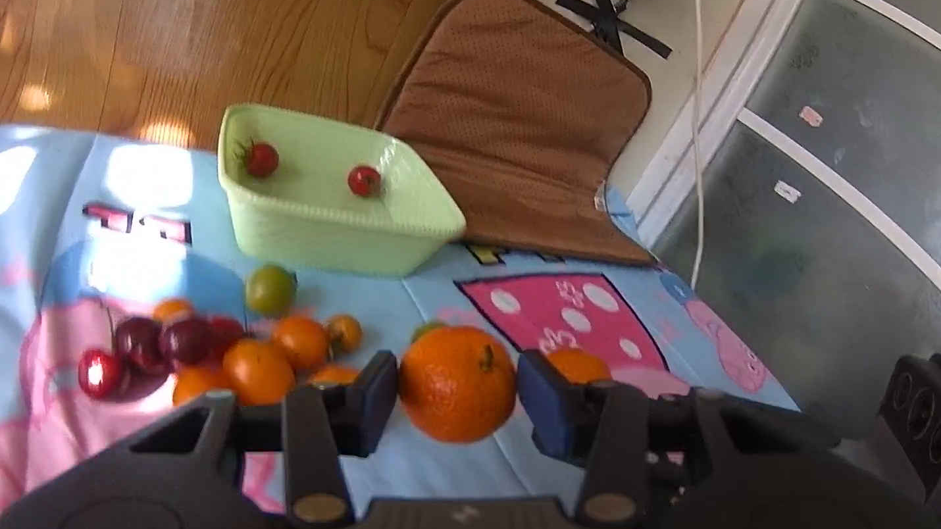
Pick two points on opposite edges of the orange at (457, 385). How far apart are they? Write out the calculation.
Real span ≈ 3.7 cm
Opposite edges: (455, 444), (461, 325)
Span in pixels = √((461 - 455)² + (444 - 325)²) = 119 px
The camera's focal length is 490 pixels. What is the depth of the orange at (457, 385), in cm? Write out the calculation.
Distance from the camera = focal length · real span / span in pixels = 490 · 3.7 / 119 = 15.2 cm
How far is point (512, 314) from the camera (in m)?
0.375
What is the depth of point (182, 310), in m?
0.213
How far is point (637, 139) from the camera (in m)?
0.726
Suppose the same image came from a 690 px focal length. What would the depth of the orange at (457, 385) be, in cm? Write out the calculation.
Distance from the camera = focal length · real span / span in pixels = 690 · 3.7 / 119 = 21.5 cm
